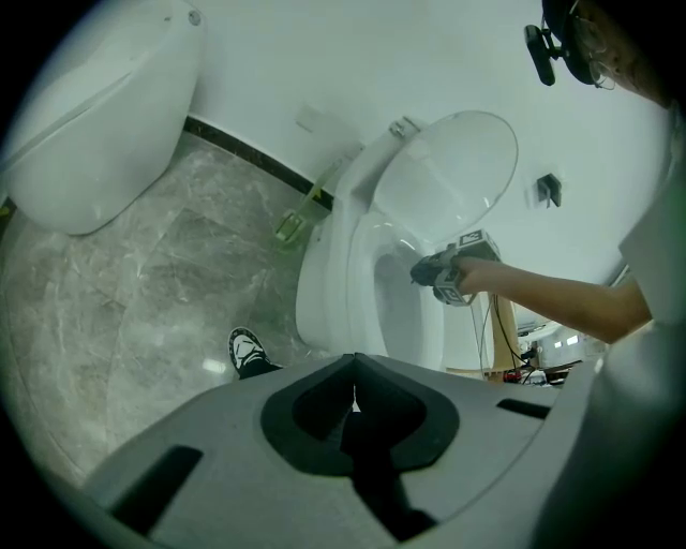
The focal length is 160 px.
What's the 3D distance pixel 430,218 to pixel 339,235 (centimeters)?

Around 30.2 centimetres.

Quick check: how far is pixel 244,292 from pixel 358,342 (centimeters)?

Around 45.0 centimetres.

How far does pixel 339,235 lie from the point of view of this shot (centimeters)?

Around 34.2 centimetres.

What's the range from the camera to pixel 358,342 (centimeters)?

Around 25.4 centimetres.

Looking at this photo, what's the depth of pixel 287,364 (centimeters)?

Around 51.0 centimetres.

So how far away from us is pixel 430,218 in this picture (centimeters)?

Around 44.9 centimetres.

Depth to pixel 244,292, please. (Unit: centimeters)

Around 50.0 centimetres.

